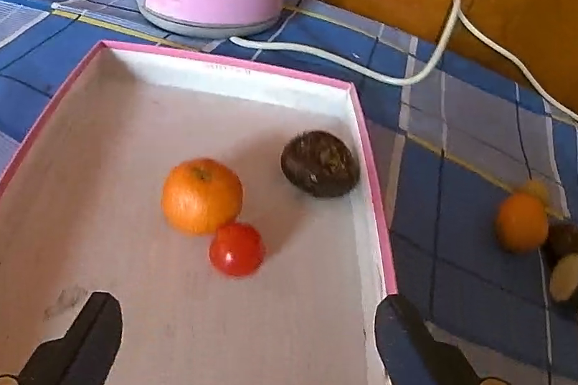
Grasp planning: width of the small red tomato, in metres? 0.025
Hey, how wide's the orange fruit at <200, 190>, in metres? 0.039
